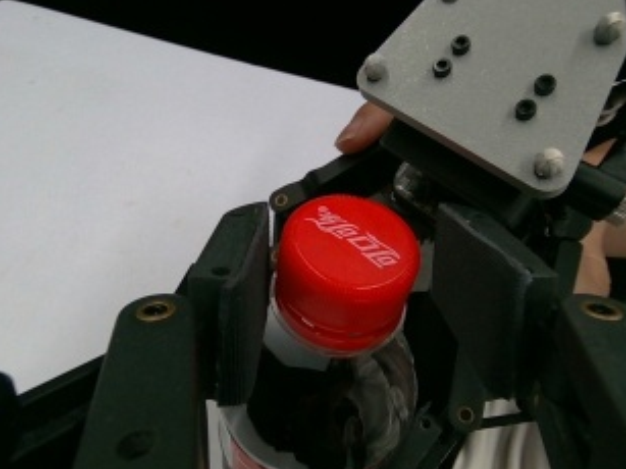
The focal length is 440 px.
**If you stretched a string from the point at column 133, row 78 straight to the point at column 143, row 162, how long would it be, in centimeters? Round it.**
12

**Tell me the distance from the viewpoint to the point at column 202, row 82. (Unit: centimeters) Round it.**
47

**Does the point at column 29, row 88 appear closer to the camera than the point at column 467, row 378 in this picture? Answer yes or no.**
No.

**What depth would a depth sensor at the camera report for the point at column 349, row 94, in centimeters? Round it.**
50

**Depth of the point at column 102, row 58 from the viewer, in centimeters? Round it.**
46

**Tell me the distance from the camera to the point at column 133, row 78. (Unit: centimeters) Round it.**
45

